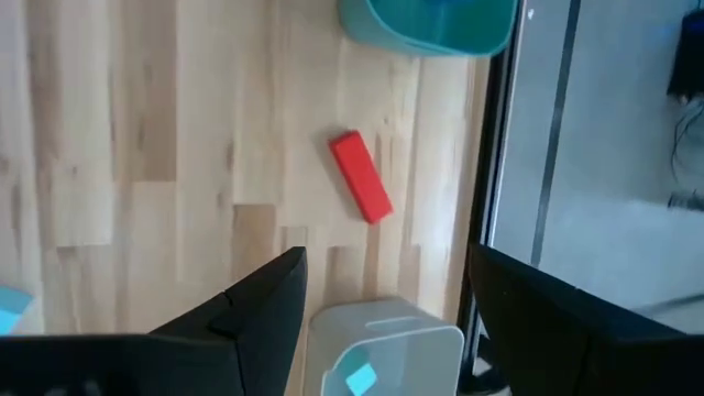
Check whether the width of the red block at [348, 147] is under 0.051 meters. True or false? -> True.
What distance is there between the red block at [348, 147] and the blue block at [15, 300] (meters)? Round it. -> 0.27 meters.
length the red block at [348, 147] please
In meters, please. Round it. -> 0.09 meters.
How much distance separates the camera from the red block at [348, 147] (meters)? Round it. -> 0.33 meters.
